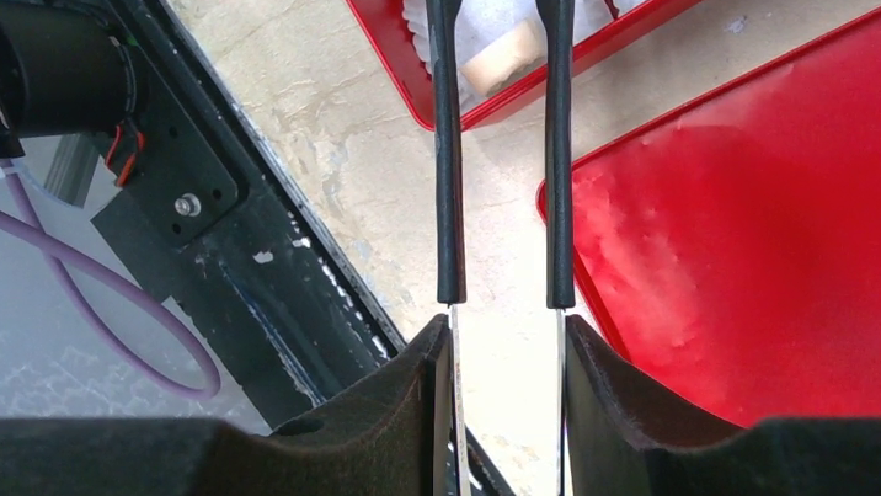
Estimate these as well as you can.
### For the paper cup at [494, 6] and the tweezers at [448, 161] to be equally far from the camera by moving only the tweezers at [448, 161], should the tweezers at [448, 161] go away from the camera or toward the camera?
away from the camera

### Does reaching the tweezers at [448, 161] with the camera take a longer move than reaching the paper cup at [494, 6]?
no

